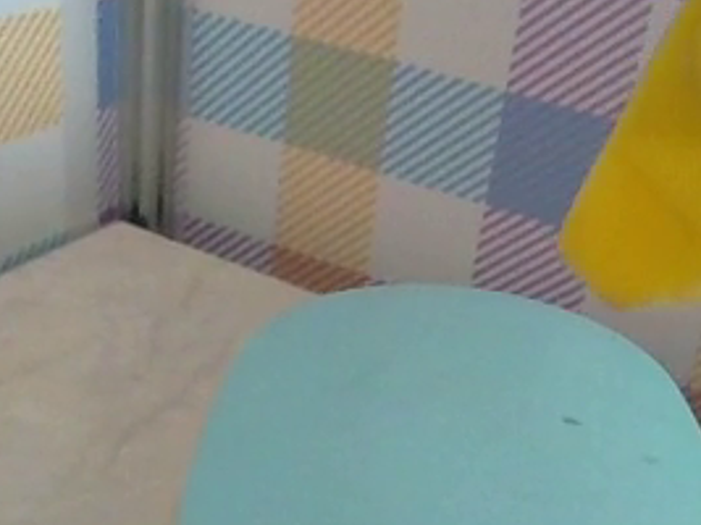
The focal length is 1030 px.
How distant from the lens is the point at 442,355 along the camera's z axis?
0.08 metres

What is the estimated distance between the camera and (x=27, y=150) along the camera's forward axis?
0.78 m

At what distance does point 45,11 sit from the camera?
75.2cm

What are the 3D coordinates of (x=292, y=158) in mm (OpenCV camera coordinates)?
(-44, -82, 829)

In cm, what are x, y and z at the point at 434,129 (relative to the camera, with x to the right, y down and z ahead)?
(6.3, -9.8, 76.0)

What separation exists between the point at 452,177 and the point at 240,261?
8.61 inches

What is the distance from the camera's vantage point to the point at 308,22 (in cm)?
78.1

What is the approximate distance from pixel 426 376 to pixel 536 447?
0.43 inches

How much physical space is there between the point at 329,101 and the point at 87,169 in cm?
20.4

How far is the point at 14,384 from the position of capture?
0.62 meters

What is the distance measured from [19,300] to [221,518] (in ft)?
2.24

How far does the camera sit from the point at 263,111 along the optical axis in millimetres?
827

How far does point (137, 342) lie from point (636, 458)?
62.9 centimetres

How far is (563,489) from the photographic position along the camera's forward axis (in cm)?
6.8

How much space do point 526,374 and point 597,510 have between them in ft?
0.05

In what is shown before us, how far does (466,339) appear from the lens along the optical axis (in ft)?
0.27

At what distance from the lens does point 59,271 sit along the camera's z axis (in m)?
0.75

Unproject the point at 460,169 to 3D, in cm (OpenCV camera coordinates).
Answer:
(8.3, -6.9, 76.0)
